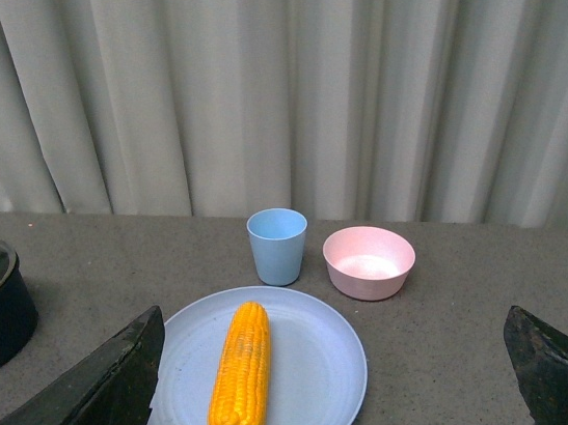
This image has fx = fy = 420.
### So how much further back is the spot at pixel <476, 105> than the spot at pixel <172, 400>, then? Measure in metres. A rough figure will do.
approx. 0.22 meters

